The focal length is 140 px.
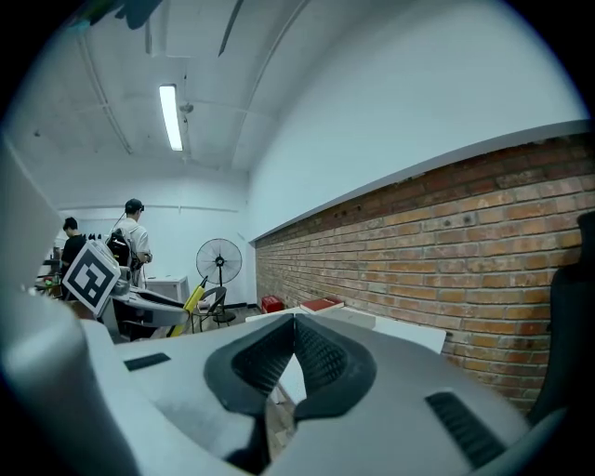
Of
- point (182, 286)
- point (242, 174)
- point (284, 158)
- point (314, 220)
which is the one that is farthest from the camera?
point (242, 174)

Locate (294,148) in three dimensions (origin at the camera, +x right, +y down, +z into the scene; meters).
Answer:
(-0.032, -0.877, 1.205)

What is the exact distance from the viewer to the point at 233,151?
229.2 cm

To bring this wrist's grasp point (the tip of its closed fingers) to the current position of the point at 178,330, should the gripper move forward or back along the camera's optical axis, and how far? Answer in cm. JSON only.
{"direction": "forward", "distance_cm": 5.9}

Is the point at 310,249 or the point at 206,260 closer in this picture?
the point at 310,249

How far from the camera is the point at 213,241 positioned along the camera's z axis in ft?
7.01

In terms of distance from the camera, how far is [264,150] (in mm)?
2063

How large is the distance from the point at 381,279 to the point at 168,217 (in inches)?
130.95

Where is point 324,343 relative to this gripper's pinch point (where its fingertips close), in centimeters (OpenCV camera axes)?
(2.4, 1.0, -3.3)

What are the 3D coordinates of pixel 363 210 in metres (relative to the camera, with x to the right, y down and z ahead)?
(0.382, -0.171, 0.767)

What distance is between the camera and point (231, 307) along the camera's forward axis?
2485mm

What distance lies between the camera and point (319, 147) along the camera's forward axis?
891mm

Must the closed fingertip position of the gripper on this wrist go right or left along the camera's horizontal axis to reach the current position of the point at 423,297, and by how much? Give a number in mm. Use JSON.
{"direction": "right", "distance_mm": 550}

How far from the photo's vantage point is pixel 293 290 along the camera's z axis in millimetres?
1411

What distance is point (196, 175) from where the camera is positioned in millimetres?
2426

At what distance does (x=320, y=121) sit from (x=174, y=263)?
3060 mm

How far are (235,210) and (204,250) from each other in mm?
1078

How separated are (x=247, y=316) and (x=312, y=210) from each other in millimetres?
2218

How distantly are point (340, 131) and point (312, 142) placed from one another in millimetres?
291

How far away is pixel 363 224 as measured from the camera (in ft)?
2.50

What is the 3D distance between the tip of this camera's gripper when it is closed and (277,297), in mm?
1811

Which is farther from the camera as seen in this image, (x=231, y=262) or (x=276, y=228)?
(x=231, y=262)

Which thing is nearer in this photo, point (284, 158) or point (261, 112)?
point (284, 158)

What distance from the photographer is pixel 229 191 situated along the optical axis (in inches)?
107.52

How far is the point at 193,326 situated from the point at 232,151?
10.191 ft

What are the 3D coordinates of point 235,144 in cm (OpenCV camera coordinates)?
(-111.4, -171.8, 212.7)

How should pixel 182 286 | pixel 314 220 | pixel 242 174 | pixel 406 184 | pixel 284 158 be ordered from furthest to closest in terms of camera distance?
1. pixel 242 174
2. pixel 182 286
3. pixel 284 158
4. pixel 314 220
5. pixel 406 184
